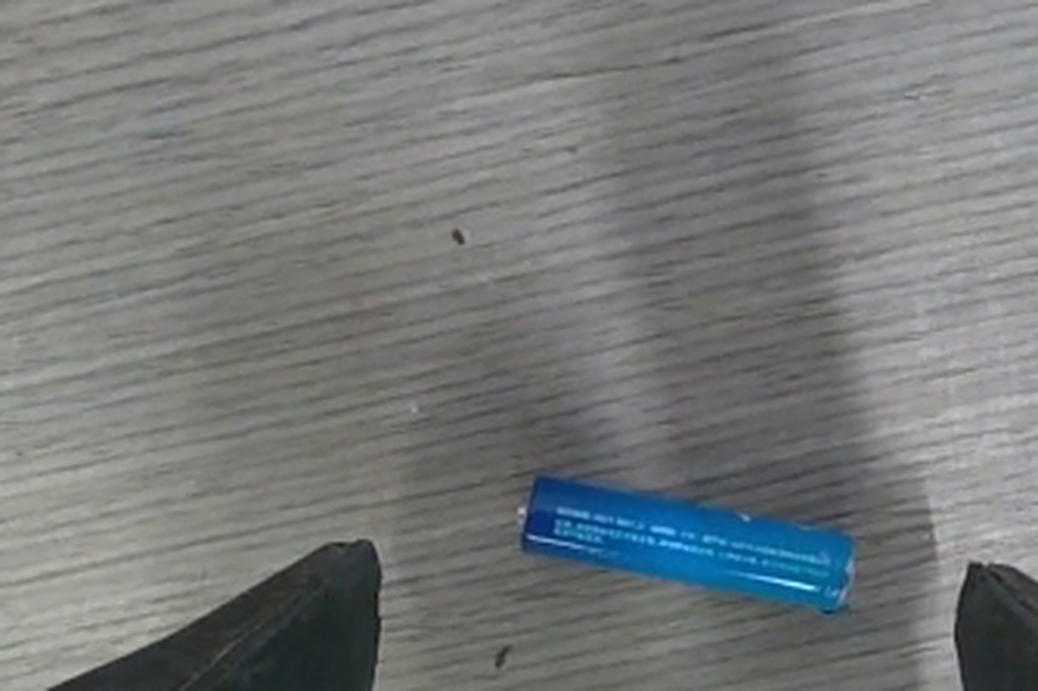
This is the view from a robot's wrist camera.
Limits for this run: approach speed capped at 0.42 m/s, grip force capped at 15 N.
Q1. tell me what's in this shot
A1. A blue cylindrical battery with small pale print lies on a grey wood-grain surface, with a dark finger at each lower corner and a couple of small dark specks nearby.

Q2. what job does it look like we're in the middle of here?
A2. It looks like picking up or setting down a blue battery, which sits between the open jaws.

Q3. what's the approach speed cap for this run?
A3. 0.42 m/s

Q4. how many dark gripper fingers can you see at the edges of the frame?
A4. Two dark fingers are visible.

